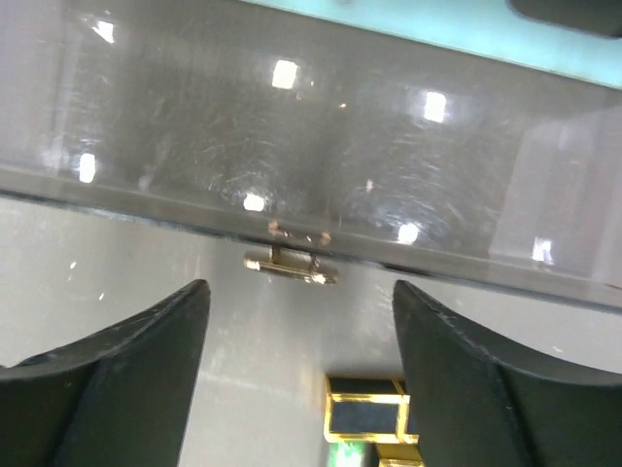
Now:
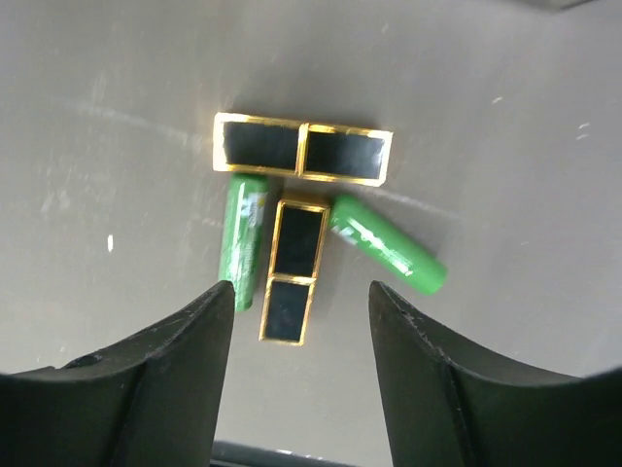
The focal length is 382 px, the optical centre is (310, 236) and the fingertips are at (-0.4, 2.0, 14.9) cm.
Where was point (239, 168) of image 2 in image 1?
[346, 436]
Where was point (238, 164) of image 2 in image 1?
[344, 433]
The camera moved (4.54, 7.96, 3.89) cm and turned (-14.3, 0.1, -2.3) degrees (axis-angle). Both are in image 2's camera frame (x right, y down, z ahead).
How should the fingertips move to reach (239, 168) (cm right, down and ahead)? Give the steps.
Same point in image 1: (346, 436)
Lens distortion: small
With the camera's turn undone = (346, 436) rotated by (14.3, -0.1, 2.3) degrees = (337, 328)
Parallax in y = 328 − 168 = 160 px
Pixels from centre = 328 − 236 = 92 px
Depth = (focal length × move down − pixels from centre × move ahead) / parallax = (382 × 7.96 − 92 × 3.89) / 160 = (3040.72 − 357.88) / 160 = 2682.84 / 160 = 16.8 cm
Right of the camera = (x − centre x) × depth / focal length = (239 − 310) × 16.8 / 382 = -3.1 cm
Down from the camera = (y − centre y) × depth / focal length = (168 − 236) × 16.8 / 382 = -3.0 cm
From the fingertips = (right, down, depth) − fingertips = (-3.1, -3.0, 16.8) − (-0.4, 2.0, 14.9) = (-2.7, -5.0, 1.9) cm
Is that point where the fingertips would close? no
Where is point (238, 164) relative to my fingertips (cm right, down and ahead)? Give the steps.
Same point in image 1: (344, 433)
Lens distortion: small
With the camera's turn undone = (344, 433) rotated by (14.3, -0.1, 2.3) degrees = (335, 325)
Parallax in y = 325 − 164 = 161 px
Pixels from centre = 325 − 236 = 89 px
Depth = (focal length × move down − pixels from centre × move ahead) / parallax = (382 × 7.96 − 89 × 3.89) / 161 = (3040.72 − 346.21) / 161 = 2694.51 / 161 = 16.7 cm
Right of the camera = (x − centre x) × depth / focal length = (238 − 310) × 16.7 / 382 = -3.1 cm
Down from the camera = (y − centre y) × depth / focal length = (164 − 236) × 16.7 / 382 = -3.1 cm
From the fingertips = (right, down, depth) − fingertips = (-3.1, -3.1, 16.7) − (-0.4, 2.0, 14.9) = (-2.7, -5.1, 1.8) cm
Is that point where the fingertips would close? no
